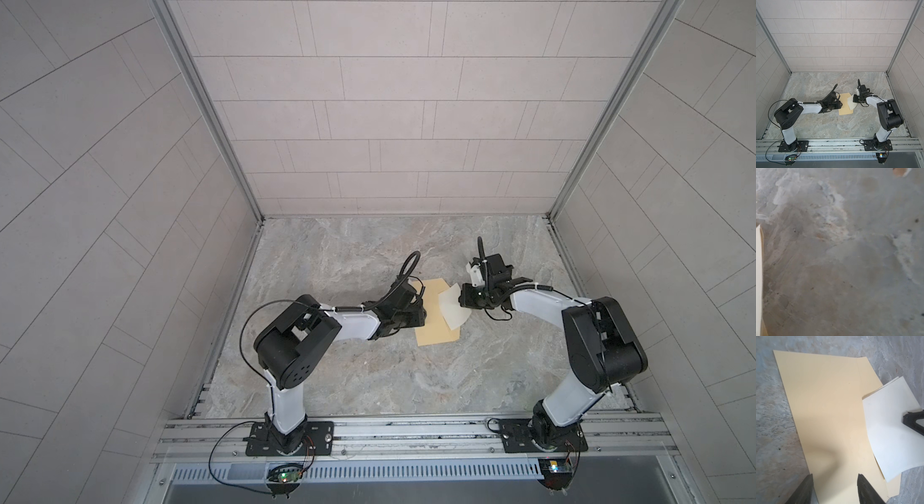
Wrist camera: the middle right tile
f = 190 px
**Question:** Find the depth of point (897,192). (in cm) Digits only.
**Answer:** 11.5

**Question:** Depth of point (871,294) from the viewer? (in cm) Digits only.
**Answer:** 11.7

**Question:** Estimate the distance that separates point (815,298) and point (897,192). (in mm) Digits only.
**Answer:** 68

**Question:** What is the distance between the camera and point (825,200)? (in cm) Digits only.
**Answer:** 11.4

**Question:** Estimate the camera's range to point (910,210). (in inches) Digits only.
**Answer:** 4.6

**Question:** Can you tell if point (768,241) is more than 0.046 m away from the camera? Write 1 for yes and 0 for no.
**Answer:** 1

